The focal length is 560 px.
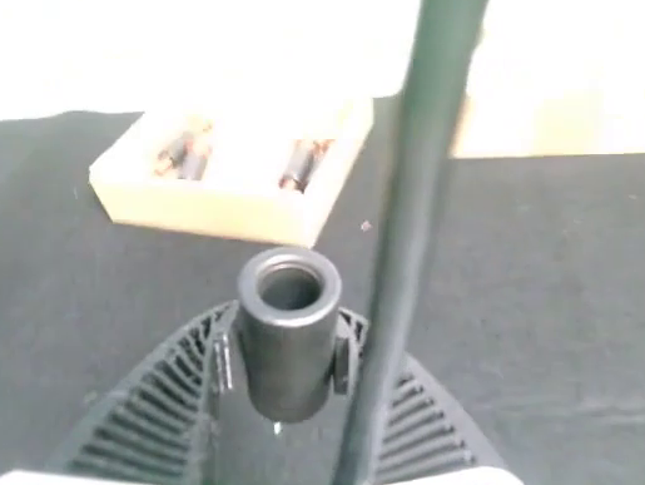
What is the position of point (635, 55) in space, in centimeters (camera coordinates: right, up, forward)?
(23.5, 14.0, 42.6)

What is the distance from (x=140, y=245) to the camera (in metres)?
0.41

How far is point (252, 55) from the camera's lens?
18.91 inches

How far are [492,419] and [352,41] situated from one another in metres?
0.32

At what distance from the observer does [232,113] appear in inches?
18.19

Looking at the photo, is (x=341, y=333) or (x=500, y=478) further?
(x=341, y=333)

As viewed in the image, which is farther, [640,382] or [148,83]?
[148,83]

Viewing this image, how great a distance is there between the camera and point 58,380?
1.069 ft

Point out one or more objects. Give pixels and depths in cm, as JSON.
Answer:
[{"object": "dark grey sleeve", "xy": [288, 333], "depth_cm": 10.2}]

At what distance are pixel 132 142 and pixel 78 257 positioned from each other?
93 mm

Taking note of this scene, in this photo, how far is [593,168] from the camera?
1.332 feet

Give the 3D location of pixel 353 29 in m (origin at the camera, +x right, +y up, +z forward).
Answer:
(0.025, 0.171, 0.453)

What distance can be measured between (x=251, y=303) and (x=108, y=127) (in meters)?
0.52

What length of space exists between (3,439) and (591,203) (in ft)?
1.25

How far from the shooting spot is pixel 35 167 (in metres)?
0.52

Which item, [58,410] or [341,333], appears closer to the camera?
[341,333]

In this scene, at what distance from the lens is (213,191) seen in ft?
1.19

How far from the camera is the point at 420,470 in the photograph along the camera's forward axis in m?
0.09
